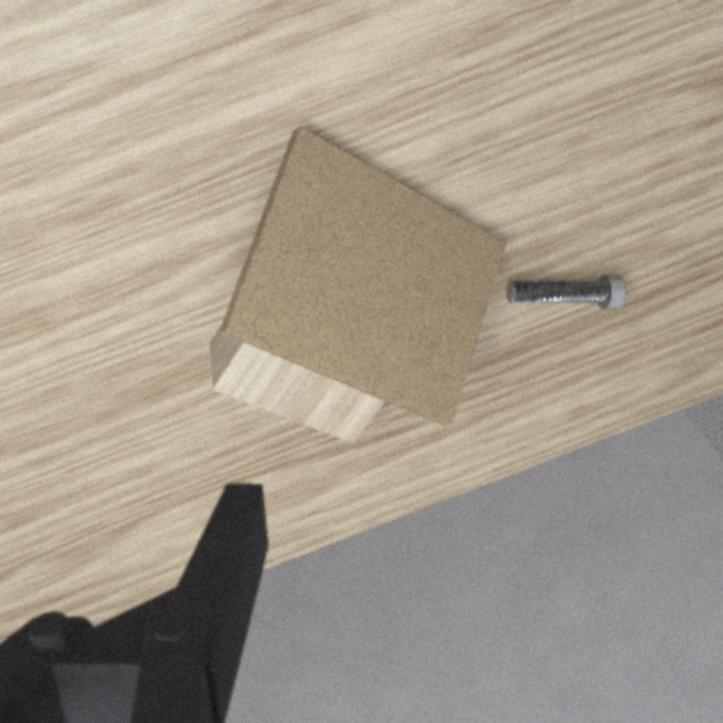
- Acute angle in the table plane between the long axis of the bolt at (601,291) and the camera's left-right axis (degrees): 6
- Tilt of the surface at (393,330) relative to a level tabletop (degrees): 39
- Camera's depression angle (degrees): 53
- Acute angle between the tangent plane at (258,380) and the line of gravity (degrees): 90
